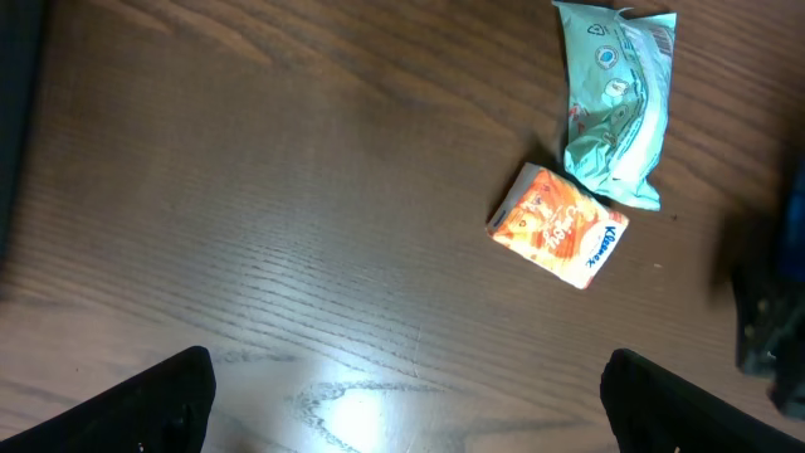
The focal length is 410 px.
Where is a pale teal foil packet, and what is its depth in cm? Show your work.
Pixel: (619, 48)
Opposite edges: (569, 102), (666, 111)
Span in the image = sqrt((666 - 569)^2 + (111 - 102)^2) = 97 px
Actual span ≈ 5.6 cm
Distance from the camera = focal length * actual span / span in the image = 410 * 5.6 / 97 = 23.7 cm
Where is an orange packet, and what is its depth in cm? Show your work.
Pixel: (551, 224)
Opposite edges: (507, 196), (607, 256)
Span in the image = sqrt((607 - 507)^2 + (256 - 196)^2) = 117 px
Actual span ≈ 7.3 cm
Distance from the camera = focal length * actual span / span in the image = 410 * 7.3 / 117 = 25.6 cm
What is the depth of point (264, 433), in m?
0.289
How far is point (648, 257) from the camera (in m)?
0.288
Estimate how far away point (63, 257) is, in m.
0.258
